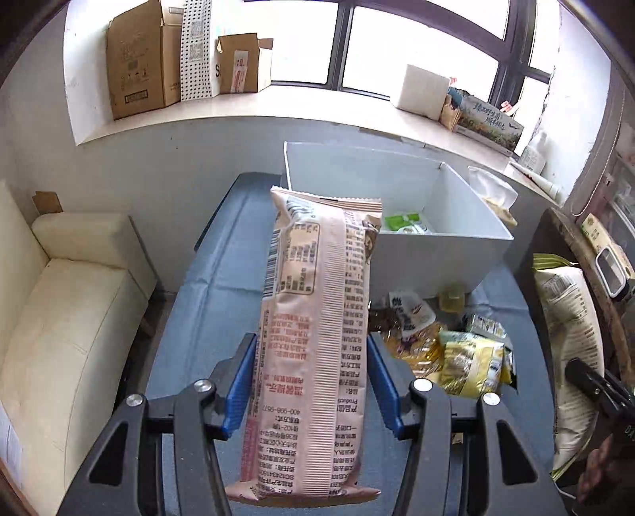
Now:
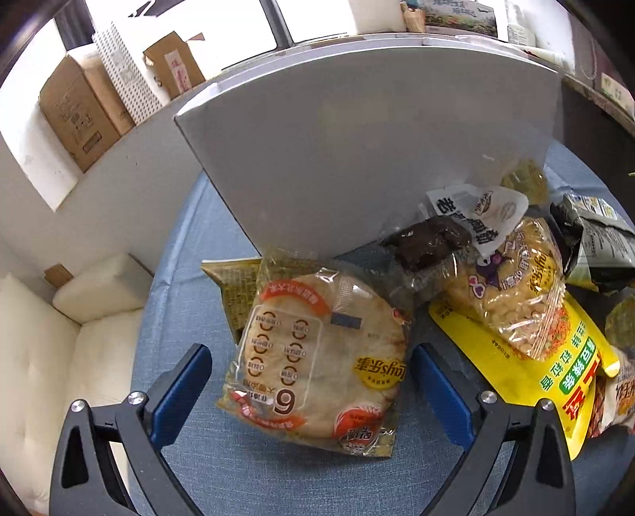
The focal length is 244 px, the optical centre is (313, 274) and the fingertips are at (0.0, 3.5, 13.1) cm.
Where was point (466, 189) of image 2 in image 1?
[412, 295]
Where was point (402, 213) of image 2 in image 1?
[372, 299]
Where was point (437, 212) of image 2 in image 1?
[390, 305]
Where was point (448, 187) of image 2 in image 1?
[402, 291]
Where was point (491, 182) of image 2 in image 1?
[429, 293]
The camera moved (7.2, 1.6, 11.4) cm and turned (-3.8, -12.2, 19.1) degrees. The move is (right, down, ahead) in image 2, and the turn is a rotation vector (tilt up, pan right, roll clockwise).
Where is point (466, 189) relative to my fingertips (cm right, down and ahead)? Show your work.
Same point in image 1: (412, 295)
Lens distortion: too large to triangulate
Estimated depth ≈ 13.7 cm
Right of the camera ≈ 10.6 cm
Down from the camera ≈ -5.9 cm
From the fingertips = (right, down, depth) - fingertips = (10.6, -5.9, 13.7) - (0.0, 3.5, 13.1) = (10.6, -9.4, 0.6) cm
Is that point where the fingertips would close? no
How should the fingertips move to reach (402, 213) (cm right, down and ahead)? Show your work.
Same point in image 1: (372, 299)
Lens distortion: too large to triangulate
Estimated depth ≈ 14.7 cm
Right of the camera ≈ 5.8 cm
Down from the camera ≈ -4.0 cm
From the fingertips = (right, down, depth) - fingertips = (5.8, -4.0, 14.7) - (0.0, 3.5, 13.1) = (5.8, -7.5, 1.6) cm
Is that point where the fingertips would close? no
